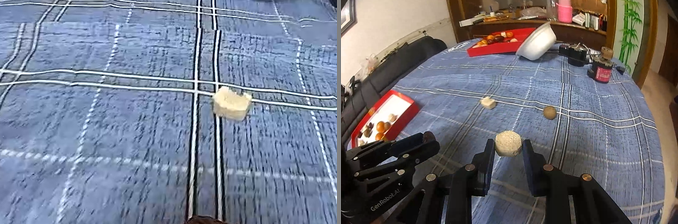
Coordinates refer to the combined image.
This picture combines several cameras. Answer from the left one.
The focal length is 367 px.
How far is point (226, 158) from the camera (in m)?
0.221
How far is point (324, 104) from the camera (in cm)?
27.3
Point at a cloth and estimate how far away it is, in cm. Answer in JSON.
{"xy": [89, 146], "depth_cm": 21.3}
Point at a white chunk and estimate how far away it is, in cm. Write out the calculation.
Position in the image: (232, 104)
Edges: (212, 98), (249, 110)
Apparent size = √((249 − 212)² + (110 − 98)²) = 39 px
True size ≈ 2.6 cm
Distance from the camera = focal length × true size ÷ apparent size = 367 × 2.6 ÷ 39 = 24.5 cm
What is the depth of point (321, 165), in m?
0.227
